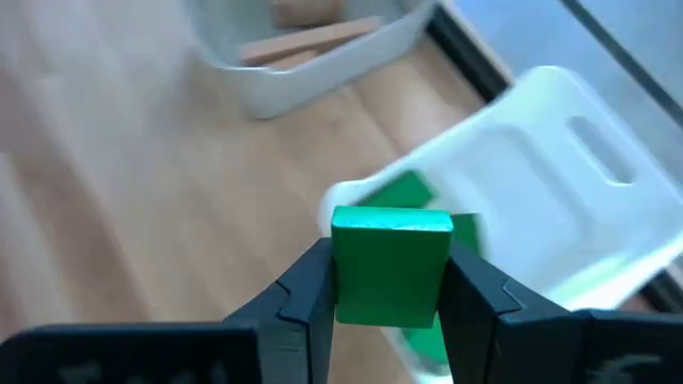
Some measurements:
- depth of the point at (585,133)
Measure in millimetres. No need to be exact. Use a full sentence.
- The photo places the point at (585,133) at a depth of 278 mm.
- Where along the depth axis is the green block near (390,265), counting from the camera (millimetres)? No need to be exact. Use a full sentence.
- Seen from the camera, the green block near (390,265) lies at a depth of 88 mm.
- Distance from the point at (585,133) to the green block near (390,265) (millimetres)? No need to be exact. Use a full sentence.
- The Euclidean distance from the green block near (390,265) to the point at (585,133) measures 271 mm.
- Tell me the depth offset from the point at (316,305) to the point at (51,54). Measure in millimetres. No need to be exact. Use a full sentence.
- From the viewpoint, the point at (51,54) is farther than the point at (316,305) by approximately 224 mm.
- what depth is the point at (454,86) at
Measure in millimetres. No need to be exact. Use a full sentence.
- Looking through the camera, the point at (454,86) is about 314 mm away.
- Estimate the real-world distance between the point at (294,112) and the point at (454,86). Measure in millimetres. No need to be exact. Use a full sentence.
- The Euclidean distance from the point at (294,112) to the point at (454,86) measures 147 mm.
